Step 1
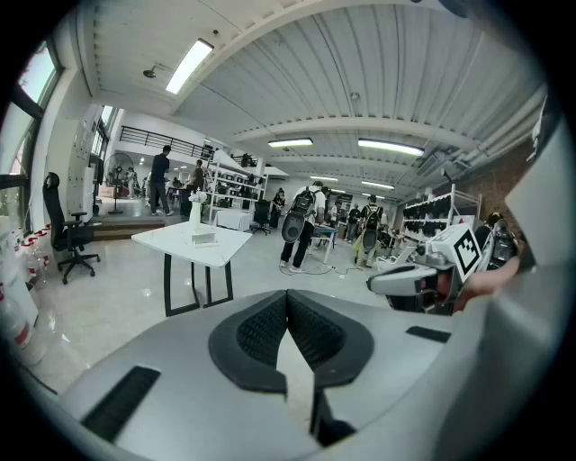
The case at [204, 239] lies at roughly 2.8 feet from the camera.
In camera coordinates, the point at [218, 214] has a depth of 9.6 feet.
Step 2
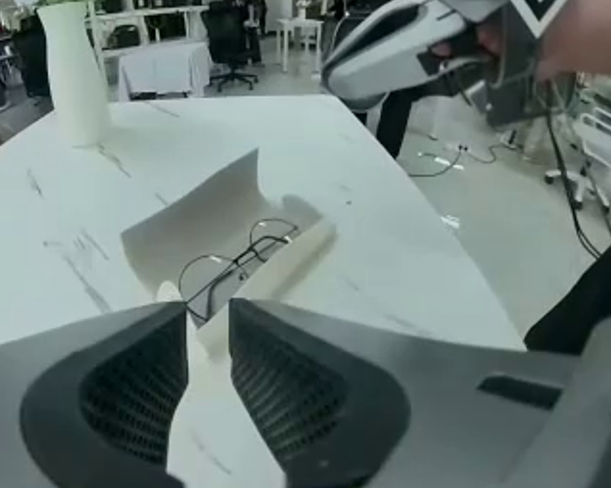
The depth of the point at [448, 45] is 0.5 feet.
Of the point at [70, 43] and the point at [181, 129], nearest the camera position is the point at [70, 43].
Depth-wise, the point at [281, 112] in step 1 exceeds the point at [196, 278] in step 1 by 2.5 feet.
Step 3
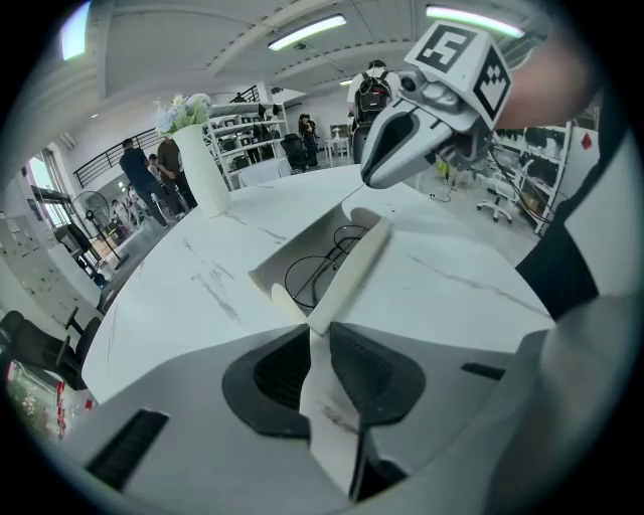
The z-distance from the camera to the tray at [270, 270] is 0.5 feet.
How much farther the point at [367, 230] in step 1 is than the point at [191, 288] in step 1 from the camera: 4.5 feet.
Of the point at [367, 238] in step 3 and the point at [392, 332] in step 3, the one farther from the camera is the point at [367, 238] in step 3.
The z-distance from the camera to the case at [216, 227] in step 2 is 0.9 feet.
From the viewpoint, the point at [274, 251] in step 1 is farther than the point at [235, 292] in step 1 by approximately 5.1 feet.
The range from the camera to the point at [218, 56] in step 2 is 9.7 feet.
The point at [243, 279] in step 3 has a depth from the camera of 0.6 feet.
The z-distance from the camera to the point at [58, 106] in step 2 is 1.0 feet.
